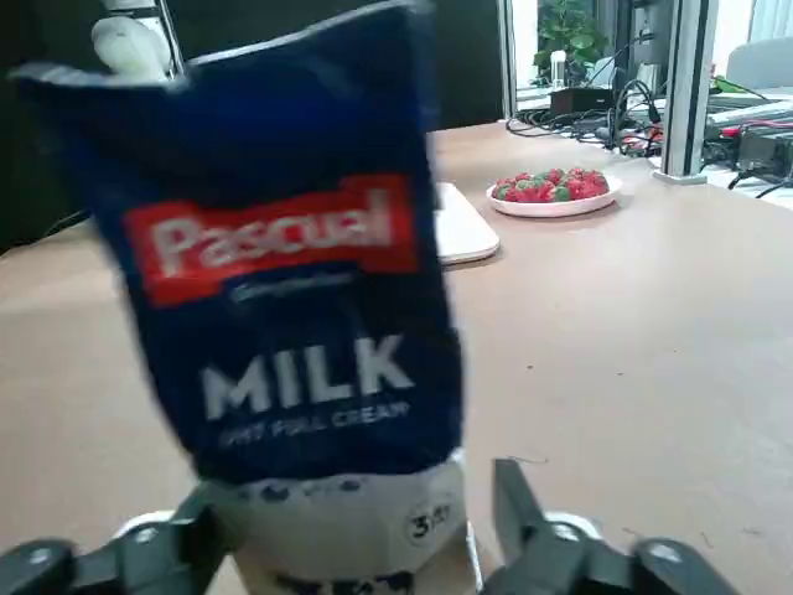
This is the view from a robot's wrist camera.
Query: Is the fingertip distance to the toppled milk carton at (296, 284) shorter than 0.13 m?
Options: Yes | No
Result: Yes
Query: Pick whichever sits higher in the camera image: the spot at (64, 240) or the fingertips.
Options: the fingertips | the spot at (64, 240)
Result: the spot at (64, 240)
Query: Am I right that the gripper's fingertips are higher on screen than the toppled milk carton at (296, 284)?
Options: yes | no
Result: no
